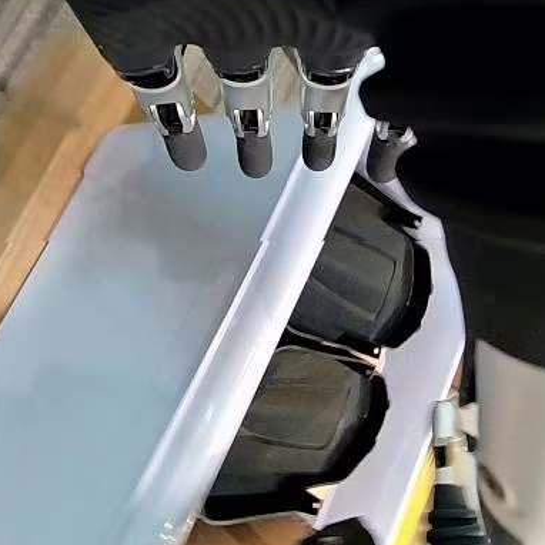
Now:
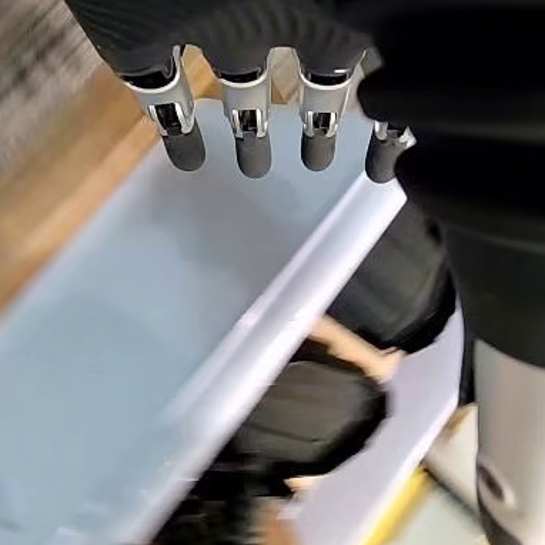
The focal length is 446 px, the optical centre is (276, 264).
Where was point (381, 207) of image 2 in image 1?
[323, 210]
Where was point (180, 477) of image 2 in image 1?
out of view
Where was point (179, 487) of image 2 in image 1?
out of view
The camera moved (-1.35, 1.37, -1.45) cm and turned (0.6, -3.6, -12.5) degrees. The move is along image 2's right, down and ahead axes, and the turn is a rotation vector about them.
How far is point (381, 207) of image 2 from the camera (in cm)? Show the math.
In image 1: (323, 210)
Lens distortion: small
Corrected for the turn = (323, 210) rotated by (-0.6, 3.6, 12.5) degrees = (361, 229)
Parallax in y = 229 - 207 = 22 px
Pixels from centre = 229 - 264 = -35 px
Depth = (focal length * move down - pixels from centre * move ahead) / parallax = (446 * 1.37 - (-35) * (-1.45)) / 22 = (611.02 - 50.75) / 22 = 560.27 / 22 = 25.5 cm
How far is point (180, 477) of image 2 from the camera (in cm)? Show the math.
In image 1: out of view, so can't triangulate
Depth ~ 21.9 cm
